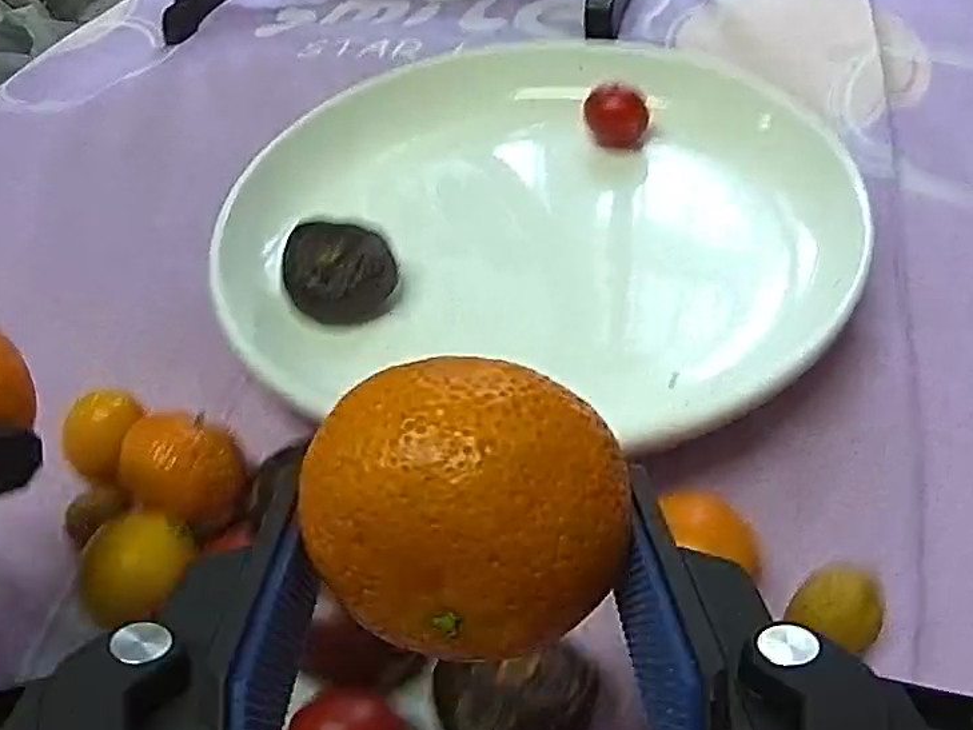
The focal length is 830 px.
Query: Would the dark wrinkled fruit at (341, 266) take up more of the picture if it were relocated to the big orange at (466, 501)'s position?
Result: yes
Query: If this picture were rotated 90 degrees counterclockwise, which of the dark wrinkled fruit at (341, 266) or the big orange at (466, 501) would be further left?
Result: the dark wrinkled fruit
